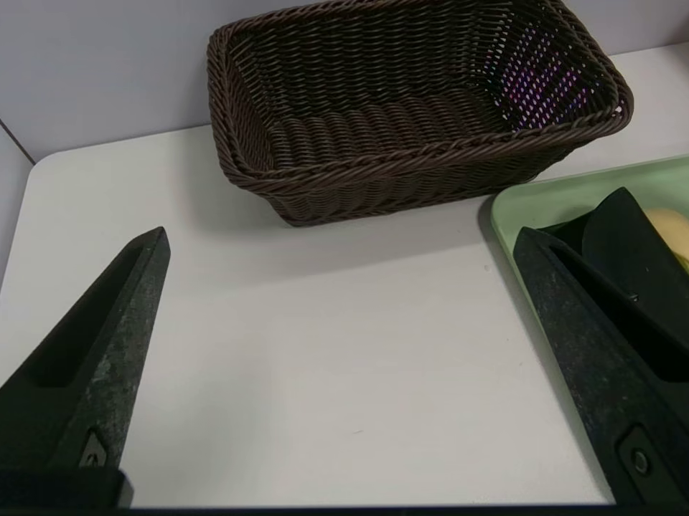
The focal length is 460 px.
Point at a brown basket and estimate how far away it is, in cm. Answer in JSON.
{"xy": [400, 104], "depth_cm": 46.6}
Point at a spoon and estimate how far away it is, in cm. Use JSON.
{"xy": [677, 231], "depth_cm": 34.3}
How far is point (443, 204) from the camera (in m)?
0.407
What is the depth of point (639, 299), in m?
0.304
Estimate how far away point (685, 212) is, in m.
0.371
